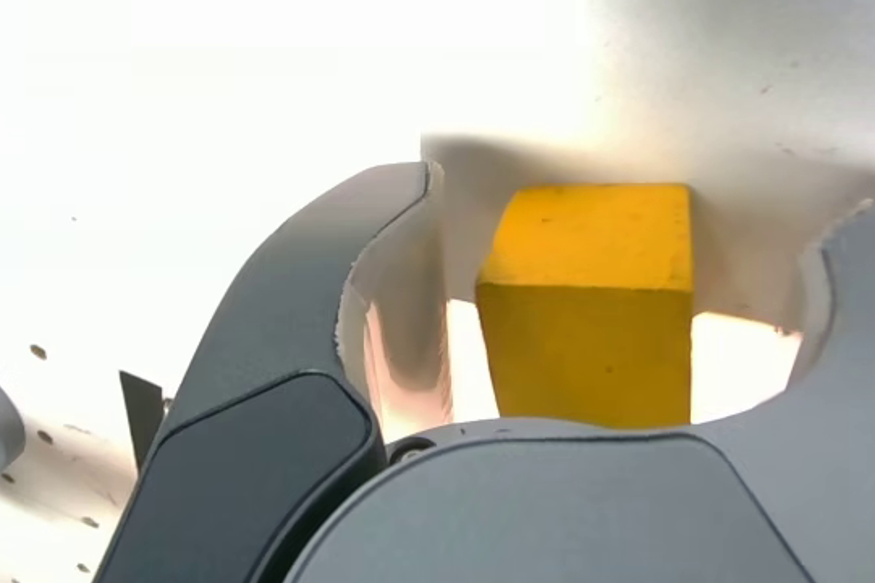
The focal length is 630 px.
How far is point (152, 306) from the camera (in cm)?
22.3
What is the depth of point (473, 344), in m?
0.182
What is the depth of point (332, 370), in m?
0.075
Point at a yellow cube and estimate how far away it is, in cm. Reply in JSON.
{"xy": [591, 302], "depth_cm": 11.1}
